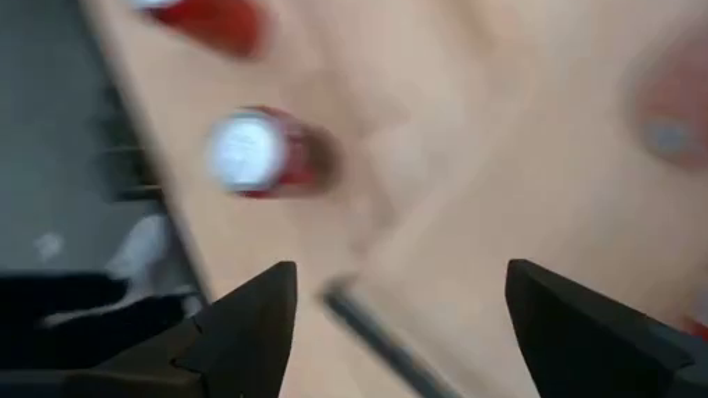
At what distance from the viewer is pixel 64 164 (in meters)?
1.510

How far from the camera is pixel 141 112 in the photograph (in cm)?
46.2

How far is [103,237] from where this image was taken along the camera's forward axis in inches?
57.93

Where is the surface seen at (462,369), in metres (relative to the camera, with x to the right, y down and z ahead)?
(0.058, 0.092, 0.240)

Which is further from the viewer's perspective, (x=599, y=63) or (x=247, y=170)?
(x=247, y=170)

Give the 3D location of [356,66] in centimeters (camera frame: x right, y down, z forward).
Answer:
(0.2, -11.9, 40.4)

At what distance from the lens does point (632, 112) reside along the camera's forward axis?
21.8cm

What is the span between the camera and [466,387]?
24.0 cm

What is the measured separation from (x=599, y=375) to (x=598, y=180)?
17.7cm

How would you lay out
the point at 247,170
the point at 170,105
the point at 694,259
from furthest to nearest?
the point at 170,105 > the point at 247,170 > the point at 694,259

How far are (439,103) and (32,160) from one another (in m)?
1.642

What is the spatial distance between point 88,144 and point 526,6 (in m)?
1.505

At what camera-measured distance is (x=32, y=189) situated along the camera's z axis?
60.83 inches

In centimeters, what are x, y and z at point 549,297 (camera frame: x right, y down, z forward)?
(3.7, 1.9, 8.4)

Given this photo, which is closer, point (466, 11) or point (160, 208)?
point (466, 11)

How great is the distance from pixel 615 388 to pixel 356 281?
0.626 ft

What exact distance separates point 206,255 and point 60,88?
4.657ft

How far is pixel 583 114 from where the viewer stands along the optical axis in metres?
0.223

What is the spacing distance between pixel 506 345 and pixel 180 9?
0.305 meters

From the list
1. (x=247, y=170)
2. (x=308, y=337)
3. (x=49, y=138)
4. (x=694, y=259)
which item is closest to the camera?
(x=694, y=259)

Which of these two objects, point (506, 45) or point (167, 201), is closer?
point (506, 45)

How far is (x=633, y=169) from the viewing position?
218 millimetres

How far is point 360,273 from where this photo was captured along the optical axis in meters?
0.252
